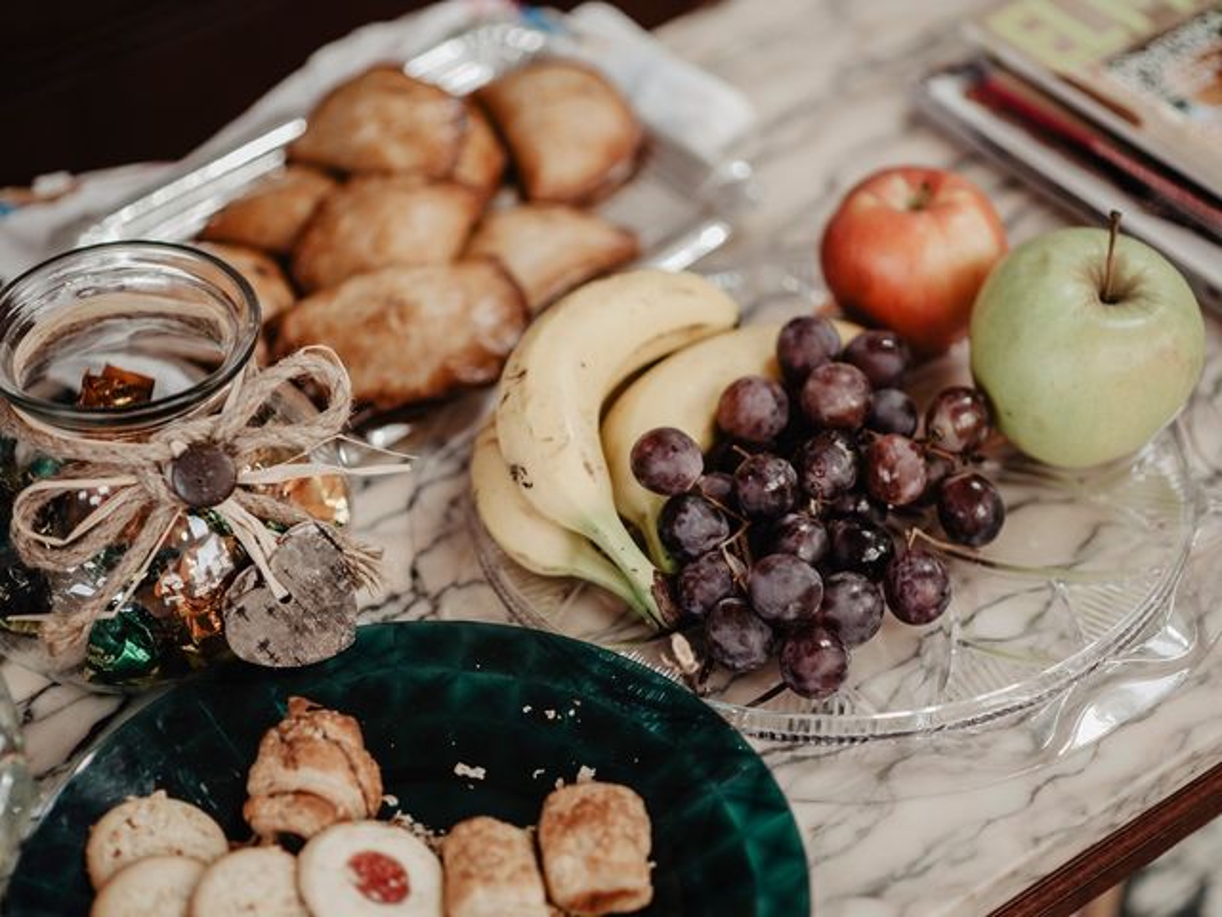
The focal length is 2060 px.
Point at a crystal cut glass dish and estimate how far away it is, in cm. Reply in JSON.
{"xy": [997, 587], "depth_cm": 89.1}
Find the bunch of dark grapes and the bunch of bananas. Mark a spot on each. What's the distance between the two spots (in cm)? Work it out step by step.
Bunch of dark grapes: at (820, 505), depth ~ 85.7 cm
Bunch of bananas: at (587, 459), depth ~ 86.0 cm
Gap across the image ~ 9.9 cm
Depth gap = 86.0 - 85.7 = 0.3 cm
Distance = sqrt(gap across the image**2 + depth gap**2) = sqrt(9.9**2 + 0.3**2) = 9.9 cm
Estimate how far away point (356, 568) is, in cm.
83.1
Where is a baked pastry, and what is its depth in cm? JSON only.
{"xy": [413, 329], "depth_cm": 96.6}
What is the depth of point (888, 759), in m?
0.837
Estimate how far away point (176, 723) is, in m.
0.815
